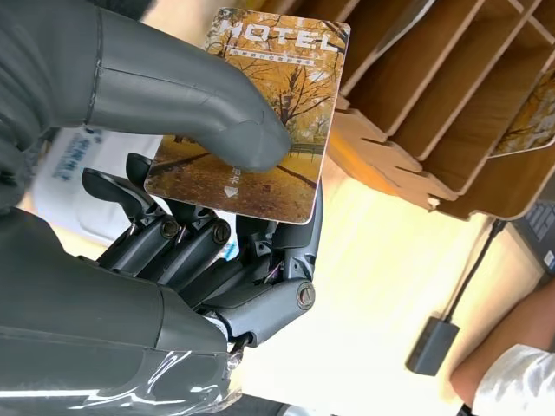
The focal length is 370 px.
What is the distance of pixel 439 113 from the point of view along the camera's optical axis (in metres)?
0.19

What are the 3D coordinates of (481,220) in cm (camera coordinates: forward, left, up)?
(43.2, -23.8, -1.5)

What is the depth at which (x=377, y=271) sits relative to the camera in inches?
14.41

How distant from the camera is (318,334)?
1.143ft

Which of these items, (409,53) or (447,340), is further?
(447,340)

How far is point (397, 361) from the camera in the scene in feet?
1.40

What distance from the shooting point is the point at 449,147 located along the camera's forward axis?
0.21 metres

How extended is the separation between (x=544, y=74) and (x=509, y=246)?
1.135ft

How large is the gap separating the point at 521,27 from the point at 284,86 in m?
0.16

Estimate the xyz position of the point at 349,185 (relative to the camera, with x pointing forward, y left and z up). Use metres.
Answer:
(0.319, -0.061, 0.019)

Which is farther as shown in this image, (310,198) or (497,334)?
(497,334)

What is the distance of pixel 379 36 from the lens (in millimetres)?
181

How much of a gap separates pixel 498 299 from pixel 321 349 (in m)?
0.30

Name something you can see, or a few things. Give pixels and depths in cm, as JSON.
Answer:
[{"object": "room key card", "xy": [287, 94], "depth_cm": 13.2}]

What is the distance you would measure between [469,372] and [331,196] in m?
0.35

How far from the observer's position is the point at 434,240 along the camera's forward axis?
40.0 cm

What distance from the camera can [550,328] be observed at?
48.8 centimetres

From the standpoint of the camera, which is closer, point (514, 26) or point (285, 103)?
point (285, 103)
